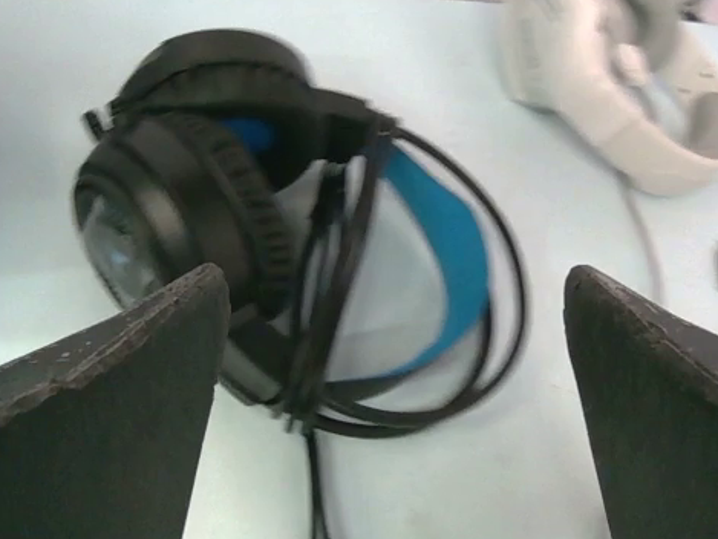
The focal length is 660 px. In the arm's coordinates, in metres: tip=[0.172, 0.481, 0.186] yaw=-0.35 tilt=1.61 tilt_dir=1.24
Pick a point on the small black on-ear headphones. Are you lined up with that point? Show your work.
Small black on-ear headphones: at (221, 127)
Spot straight below the gripper: (265, 511)
Error right in the picture ≈ -0.050 m
Error up in the picture ≈ 0.113 m
Picture right, in the arm's axes = (cos(yaw), sin(yaw)) = (cos(-0.35), sin(-0.35)) = (0.939, -0.343)
Picture up, in the arm's axes = (-sin(yaw), cos(yaw)) = (0.343, 0.939)
Move = error right × picture right + error up × picture up = -0.050 × (0.939, -0.343) + 0.113 × (0.343, 0.939) = (-0.008, 0.123) m
Target = tip + move = (0.172, 0.481) + (-0.008, 0.123) = (0.164, 0.604) m
Distance to move = √((-0.008)² + 0.123²) = 0.123 m
Lined up (within 0.02 m)? 0.123 ≥ 0.02, so no
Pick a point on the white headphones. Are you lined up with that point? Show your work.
White headphones: at (594, 32)
Spot straight below the gripper: (265, 511)
Error right in the picture ≈ 0.168 m
Error up in the picture ≈ 0.296 m
Picture right, in the arm's axes = (cos(yaw), sin(yaw)) = (cos(-0.35), sin(-0.35)) = (0.939, -0.343)
Picture up, in the arm's axes = (-sin(yaw), cos(yaw)) = (0.343, 0.939)
Move = error right × picture right + error up × picture up = 0.168 × (0.939, -0.343) + 0.296 × (0.343, 0.939) = (0.259, 0.220) m
Target = tip + move = (0.172, 0.481) + (0.259, 0.220) = (0.431, 0.701) m
Distance to move = √(0.259² + 0.220²) = 0.340 m
Lined up (within 0.02 m)? 0.340 ≥ 0.02, so no
